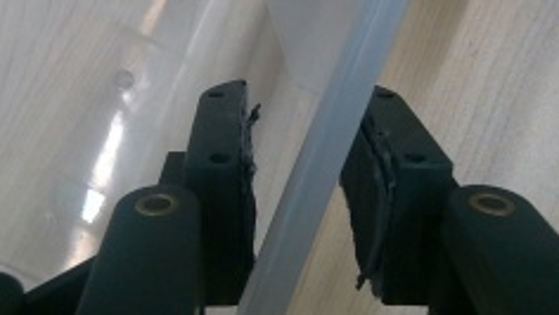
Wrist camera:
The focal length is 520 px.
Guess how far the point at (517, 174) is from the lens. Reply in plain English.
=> In camera coordinates, the point at (517, 174) has a depth of 15.4cm.
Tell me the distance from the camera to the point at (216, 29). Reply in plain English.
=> The depth of the point at (216, 29) is 16.5cm.
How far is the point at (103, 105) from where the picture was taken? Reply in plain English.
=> The estimated depth of the point at (103, 105) from the camera is 16.6cm.
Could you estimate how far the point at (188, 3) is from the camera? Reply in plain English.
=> The distance between the camera and the point at (188, 3) comes out to 16.6cm.
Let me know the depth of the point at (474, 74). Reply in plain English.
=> Looking through the camera, the point at (474, 74) is about 15.7cm away.
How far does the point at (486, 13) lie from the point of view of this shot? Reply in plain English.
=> The point at (486, 13) sits 15.8cm from the camera.
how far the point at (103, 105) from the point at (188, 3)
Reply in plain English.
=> From the point at (103, 105) to the point at (188, 3) it is 4.4cm.
